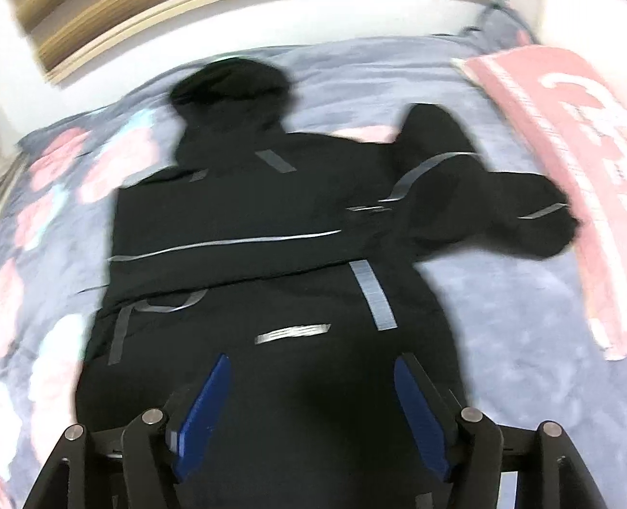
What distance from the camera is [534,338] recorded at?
0.296 m

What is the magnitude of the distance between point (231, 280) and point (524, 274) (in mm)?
403

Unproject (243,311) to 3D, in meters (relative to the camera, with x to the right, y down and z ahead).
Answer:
(-0.084, 0.068, 0.346)

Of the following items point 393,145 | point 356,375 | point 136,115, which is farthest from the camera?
point 136,115

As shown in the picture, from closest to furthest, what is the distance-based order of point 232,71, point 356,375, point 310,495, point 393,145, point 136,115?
point 310,495, point 356,375, point 393,145, point 232,71, point 136,115

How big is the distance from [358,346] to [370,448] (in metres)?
0.111

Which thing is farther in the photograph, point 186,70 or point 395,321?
point 186,70

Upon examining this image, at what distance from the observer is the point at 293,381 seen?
0.947 ft

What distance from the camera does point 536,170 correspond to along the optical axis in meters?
0.430

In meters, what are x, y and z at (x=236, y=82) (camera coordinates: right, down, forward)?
(-0.164, -0.375, 0.550)

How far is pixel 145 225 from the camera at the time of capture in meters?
0.432

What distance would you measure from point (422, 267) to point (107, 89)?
1026 mm

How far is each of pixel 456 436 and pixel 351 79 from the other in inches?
27.36

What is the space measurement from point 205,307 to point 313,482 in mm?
243

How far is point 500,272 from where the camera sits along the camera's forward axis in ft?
1.135

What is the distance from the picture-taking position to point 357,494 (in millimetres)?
207

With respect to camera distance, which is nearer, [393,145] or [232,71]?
[393,145]

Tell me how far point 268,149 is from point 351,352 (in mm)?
353

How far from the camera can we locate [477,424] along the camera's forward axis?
6.2 cm

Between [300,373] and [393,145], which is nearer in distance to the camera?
[300,373]

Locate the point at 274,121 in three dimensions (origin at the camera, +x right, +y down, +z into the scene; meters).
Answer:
(-0.072, -0.251, 0.515)

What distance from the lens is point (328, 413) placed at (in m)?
0.266

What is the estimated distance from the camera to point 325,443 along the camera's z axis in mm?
248
